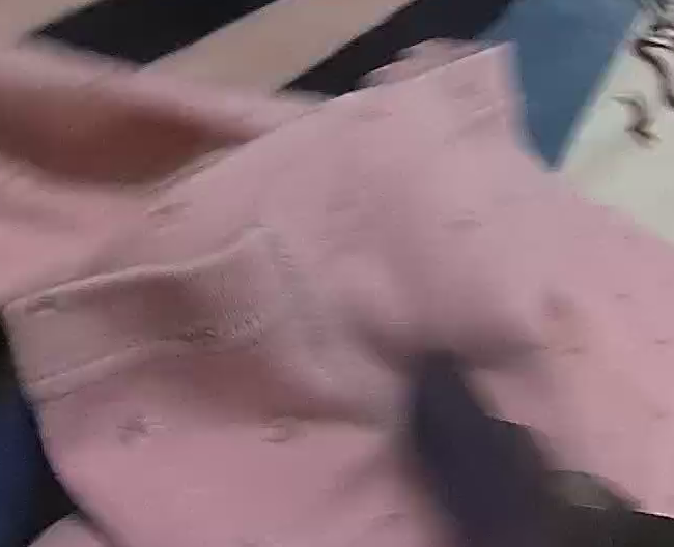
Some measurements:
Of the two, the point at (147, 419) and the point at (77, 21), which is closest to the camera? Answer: the point at (147, 419)
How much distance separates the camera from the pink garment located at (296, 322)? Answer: 0.118 m
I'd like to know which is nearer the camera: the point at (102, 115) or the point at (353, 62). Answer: the point at (102, 115)
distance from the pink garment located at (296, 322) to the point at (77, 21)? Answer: 0.120 m
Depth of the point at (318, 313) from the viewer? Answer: 0.122 m
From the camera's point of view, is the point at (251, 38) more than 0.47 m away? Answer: no
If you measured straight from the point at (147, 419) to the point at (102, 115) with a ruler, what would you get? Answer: 0.072 m
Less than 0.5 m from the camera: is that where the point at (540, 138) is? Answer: yes
